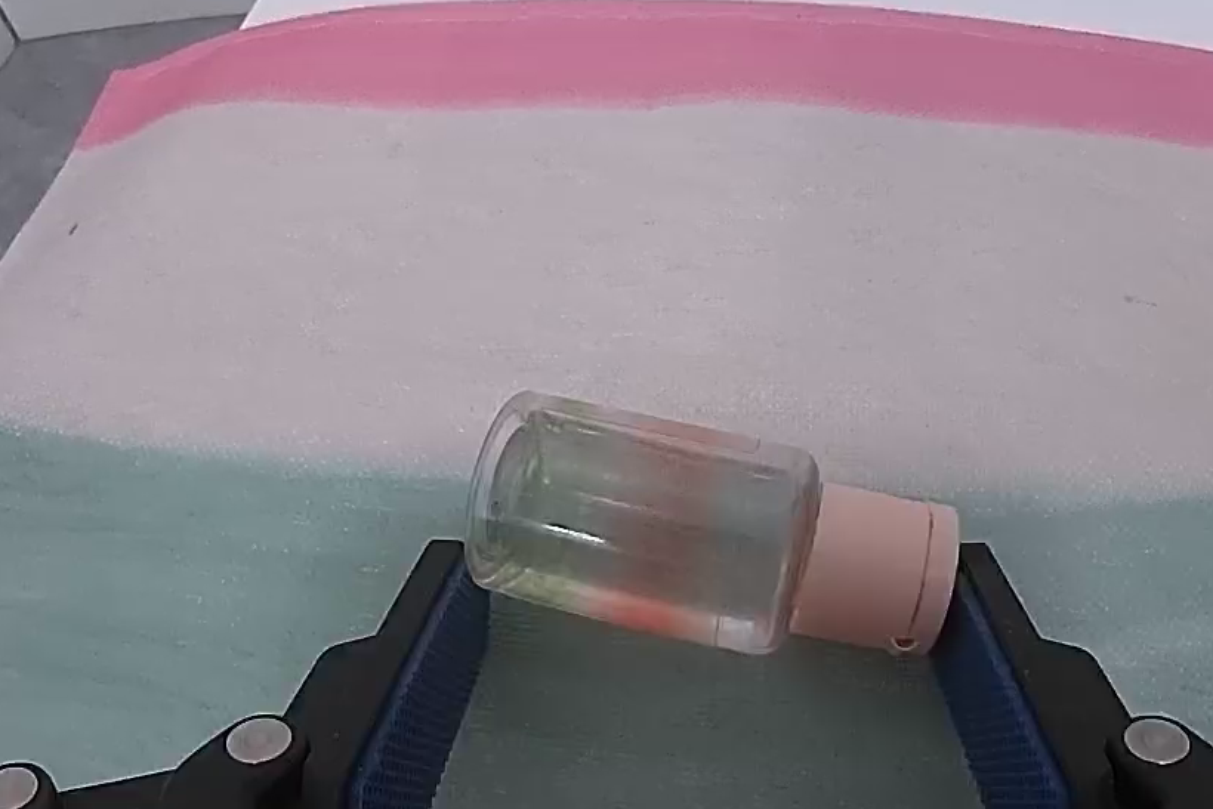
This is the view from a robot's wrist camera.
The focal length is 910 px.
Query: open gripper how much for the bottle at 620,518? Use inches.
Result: Around 1.0 inches across.
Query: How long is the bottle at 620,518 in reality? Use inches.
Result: Roughly 2.3 inches at its longest.
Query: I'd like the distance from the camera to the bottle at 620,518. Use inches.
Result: 4.0 inches.
